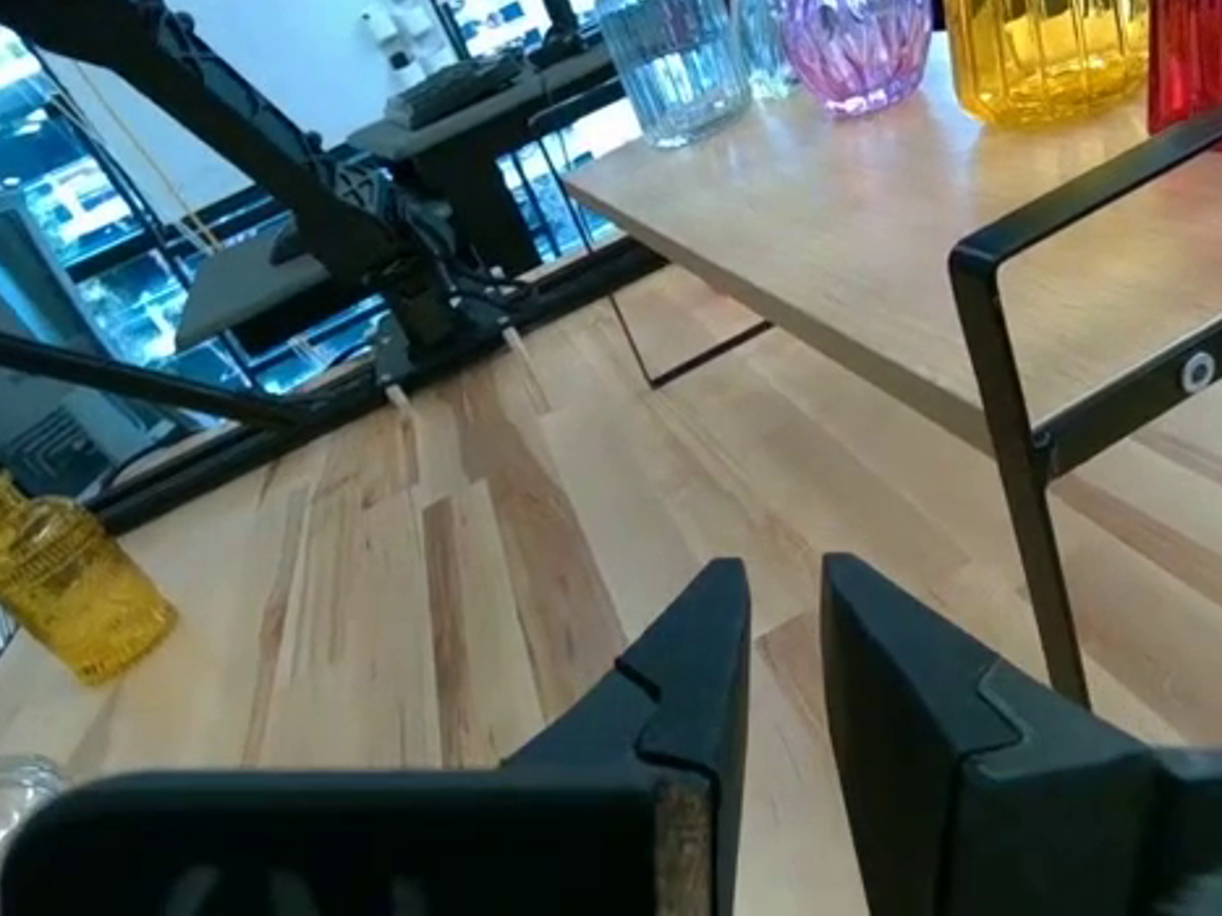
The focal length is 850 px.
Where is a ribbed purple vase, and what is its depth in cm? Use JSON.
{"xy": [851, 14], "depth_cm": 33.5}
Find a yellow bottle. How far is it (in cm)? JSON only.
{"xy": [48, 563], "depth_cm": 47.3}
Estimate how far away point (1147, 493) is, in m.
0.325
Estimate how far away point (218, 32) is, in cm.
280.6
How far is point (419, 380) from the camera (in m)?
0.718
